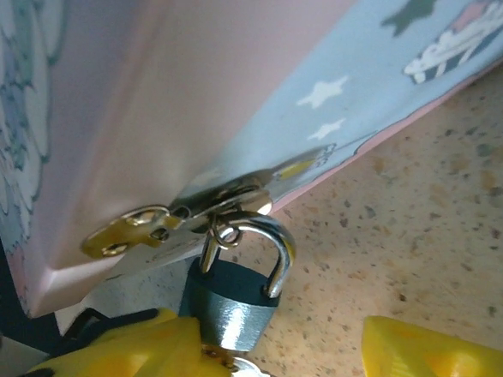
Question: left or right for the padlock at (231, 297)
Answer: Left.

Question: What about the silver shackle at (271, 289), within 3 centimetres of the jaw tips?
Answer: yep

